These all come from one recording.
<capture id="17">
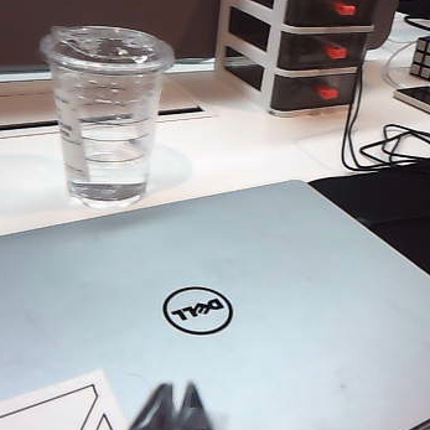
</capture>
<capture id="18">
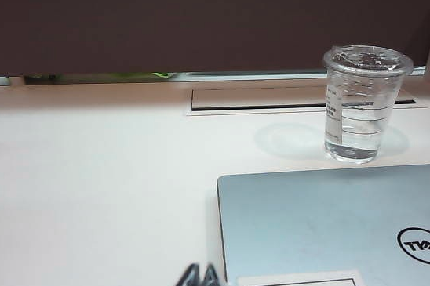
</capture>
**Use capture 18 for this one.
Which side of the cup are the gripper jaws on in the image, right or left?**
left

